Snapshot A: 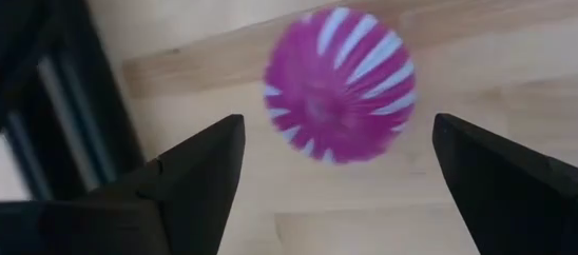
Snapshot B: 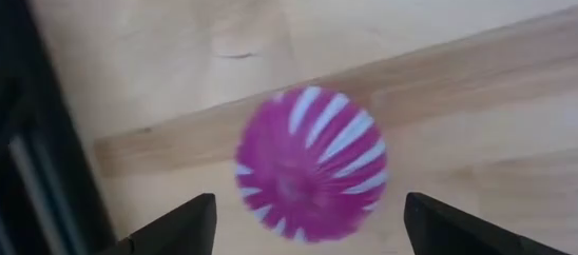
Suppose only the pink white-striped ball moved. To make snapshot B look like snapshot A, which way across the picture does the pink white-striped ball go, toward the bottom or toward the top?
Toward the top.
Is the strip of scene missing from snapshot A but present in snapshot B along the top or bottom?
Top.
